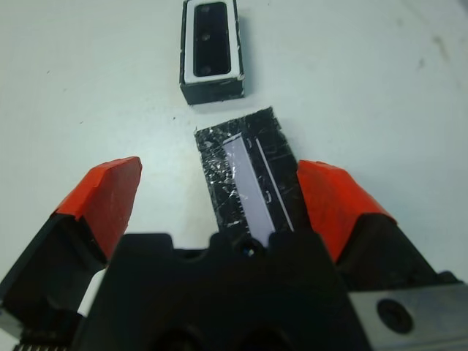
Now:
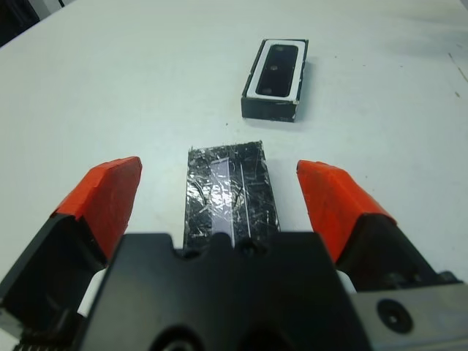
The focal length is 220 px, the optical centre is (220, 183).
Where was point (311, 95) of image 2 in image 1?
[253, 59]
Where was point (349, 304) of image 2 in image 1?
on the gripper
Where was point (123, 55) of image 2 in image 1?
[26, 59]
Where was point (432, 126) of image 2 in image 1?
[380, 65]
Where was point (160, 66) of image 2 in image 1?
[74, 62]
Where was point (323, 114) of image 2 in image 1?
[271, 79]
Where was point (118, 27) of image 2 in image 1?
[8, 23]
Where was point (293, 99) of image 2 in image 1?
[237, 75]
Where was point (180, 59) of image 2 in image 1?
[94, 46]
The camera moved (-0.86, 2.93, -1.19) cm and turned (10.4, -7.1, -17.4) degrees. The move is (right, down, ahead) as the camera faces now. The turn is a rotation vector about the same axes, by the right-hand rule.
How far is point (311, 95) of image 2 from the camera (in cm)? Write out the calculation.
Match in image 1: (253, 59)
Lens distortion: small
With the camera's turn undone = (253, 59) rotated by (-10.4, 7.1, 17.4) degrees = (306, 122)
Shift in y = 122 - 95 = 27 px
Pixels from centre = 122 - 183 = -61 px
Depth = (focal length * move down - pixels from centre * move ahead) / shift = (220 * 2.93 - (-61) * (-1.19)) / 27 = (644.6 - 72.59) / 27 = 572.01 / 27 = 21.2 cm
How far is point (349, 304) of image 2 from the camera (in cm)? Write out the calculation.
Match in image 1: it moves with the camera, so can't triangulate
Estimated depth: about 4.4 cm
